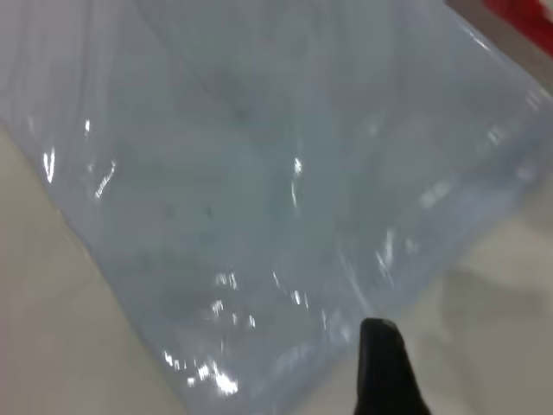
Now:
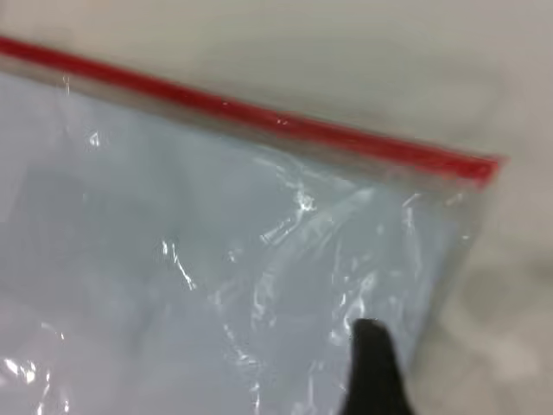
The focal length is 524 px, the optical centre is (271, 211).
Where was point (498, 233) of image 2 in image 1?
out of view
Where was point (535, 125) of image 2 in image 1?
out of view
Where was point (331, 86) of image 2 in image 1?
out of view
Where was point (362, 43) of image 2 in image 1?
out of view
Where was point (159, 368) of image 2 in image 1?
[307, 71]
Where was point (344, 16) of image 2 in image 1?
out of view
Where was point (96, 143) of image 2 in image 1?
out of view
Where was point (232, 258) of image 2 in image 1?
out of view
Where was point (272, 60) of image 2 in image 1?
out of view
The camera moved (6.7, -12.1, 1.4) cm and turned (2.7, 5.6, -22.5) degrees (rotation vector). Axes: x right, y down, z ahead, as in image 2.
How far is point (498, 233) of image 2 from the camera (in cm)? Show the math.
Same point in image 1: out of view, so can't triangulate
Depth by eye ≈ 21.2 cm
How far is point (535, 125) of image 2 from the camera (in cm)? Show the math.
Same point in image 1: out of view, so can't triangulate
Depth by eye ≈ 21.3 cm
